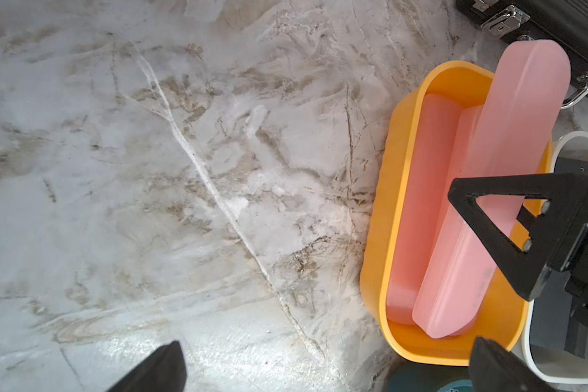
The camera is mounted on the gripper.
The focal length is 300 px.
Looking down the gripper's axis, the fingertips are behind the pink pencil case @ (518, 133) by 13 centimeters.
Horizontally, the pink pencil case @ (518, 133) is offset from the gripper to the right.
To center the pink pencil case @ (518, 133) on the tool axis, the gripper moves 13 centimeters to the right and 3 centimeters up.
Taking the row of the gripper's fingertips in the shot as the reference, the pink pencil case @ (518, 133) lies above it.
